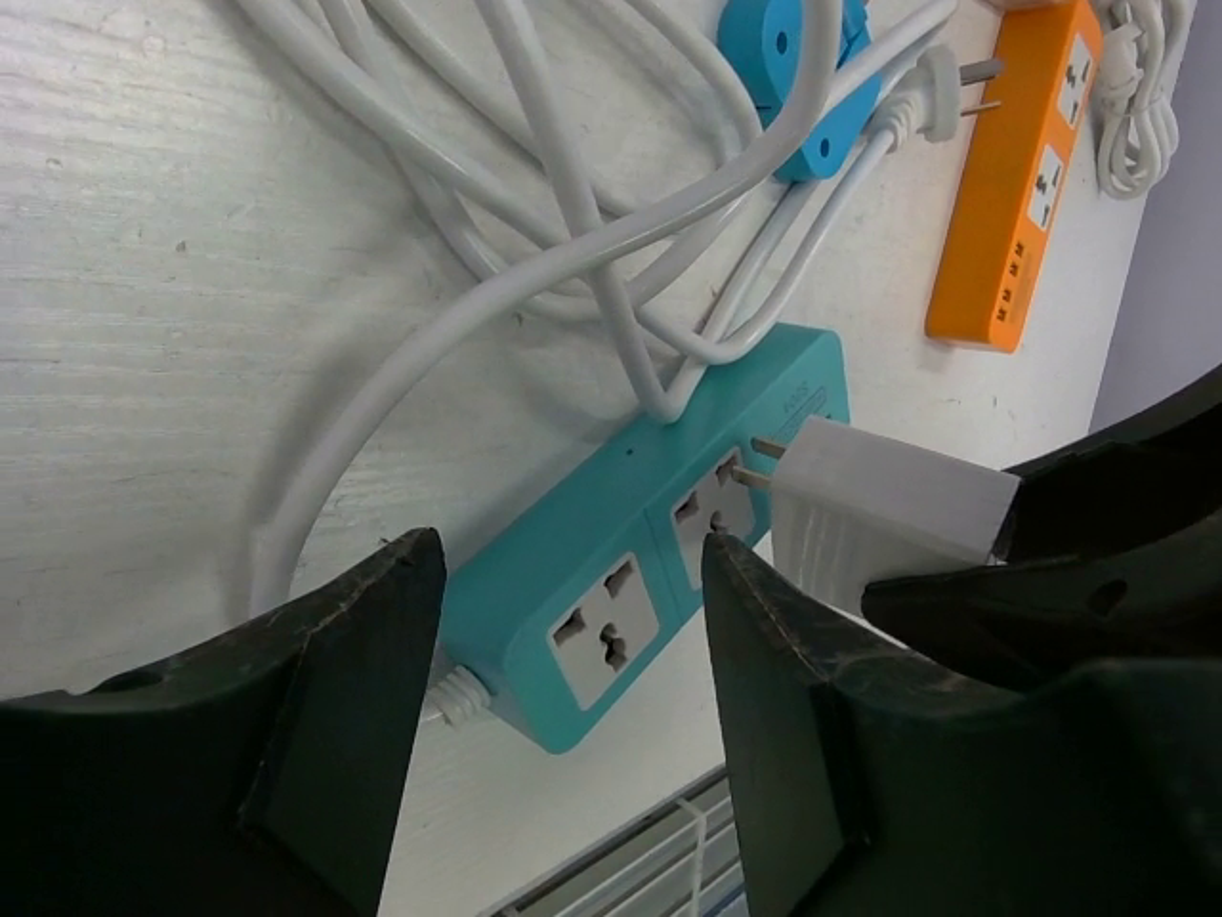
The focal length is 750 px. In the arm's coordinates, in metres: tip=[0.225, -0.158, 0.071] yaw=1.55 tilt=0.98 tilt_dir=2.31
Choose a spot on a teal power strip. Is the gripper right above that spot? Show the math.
Teal power strip: at (575, 600)
Spot straight below the gripper: (419, 493)
Gap right in the picture ≈ 0.025 m
Gap up in the picture ≈ -0.026 m
Picture right, in the arm's axes = (cos(yaw), sin(yaw)) = (cos(1.55), sin(1.55)) = (0.021, 1.000)
Picture up, in the arm's axes = (-sin(yaw), cos(yaw)) = (-1.000, 0.021)
Move = gap right * picture right + gap up * picture up = 0.025 * (0.021, 1.000) + (-0.026) * (-1.000, 0.021) = (0.027, 0.024) m
New position = tip + move = (0.225, -0.158) + (0.027, 0.024) = (0.252, -0.134) m
Length of the move = sqrt(0.027^2 + 0.024^2) = 0.036 m
Lined up (within 0.02 m)? 0.036 >= 0.02, so no
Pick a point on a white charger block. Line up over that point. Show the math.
White charger block: at (871, 507)
Spot straight below the gripper: (419, 493)
Gap right in the picture ≈ 0.077 m
Gap up in the picture ≈ -0.003 m
Picture right, in the arm's axes = (cos(yaw), sin(yaw)) = (cos(1.55), sin(1.55)) = (0.021, 1.000)
Picture up, in the arm's axes = (-sin(yaw), cos(yaw)) = (-1.000, 0.021)
Move = gap right * picture right + gap up * picture up = 0.077 * (0.021, 1.000) + (-0.003) * (-1.000, 0.021) = (0.005, 0.077) m
New position = tip + move = (0.225, -0.158) + (0.005, 0.077) = (0.230, -0.081) m
Length of the move = sqrt(0.005^2 + 0.077^2) = 0.077 m
Lined up before moving (within 0.02 m)? 0.077 >= 0.02, so no
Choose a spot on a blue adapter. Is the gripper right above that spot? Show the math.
Blue adapter: at (757, 29)
Spot straight below the gripper: (419, 493)
Gap right in the picture ≈ 0.106 m
Gap up in the picture ≈ 0.118 m
Picture right, in the arm's axes = (cos(yaw), sin(yaw)) = (cos(1.55), sin(1.55)) = (0.021, 1.000)
Picture up, in the arm's axes = (-sin(yaw), cos(yaw)) = (-1.000, 0.021)
Move = gap right * picture right + gap up * picture up = 0.106 * (0.021, 1.000) + 0.118 * (-1.000, 0.021) = (-0.116, 0.108) m
New position = tip + move = (0.225, -0.158) + (-0.116, 0.108) = (0.109, -0.050) m
Length of the move = sqrt((-0.116)^2 + 0.108^2) = 0.158 m
Lined up (within 0.02 m)? 0.158 >= 0.02, so no
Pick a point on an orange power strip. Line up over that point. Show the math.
Orange power strip: at (1051, 46)
Spot straight below the gripper: (419, 493)
Gap right in the picture ≈ 0.317 m
Gap up in the picture ≈ 0.148 m
Picture right, in the arm's axes = (cos(yaw), sin(yaw)) = (cos(1.55), sin(1.55)) = (0.021, 1.000)
Picture up, in the arm's axes = (-sin(yaw), cos(yaw)) = (-1.000, 0.021)
Move = gap right * picture right + gap up * picture up = 0.317 * (0.021, 1.000) + 0.148 * (-1.000, 0.021) = (-0.141, 0.320) m
New position = tip + move = (0.225, -0.158) + (-0.141, 0.320) = (0.084, 0.162) m
Length of the move = sqrt((-0.141)^2 + 0.320^2) = 0.350 m
Lined up before moving (within 0.02 m)? 0.350 >= 0.02, so no
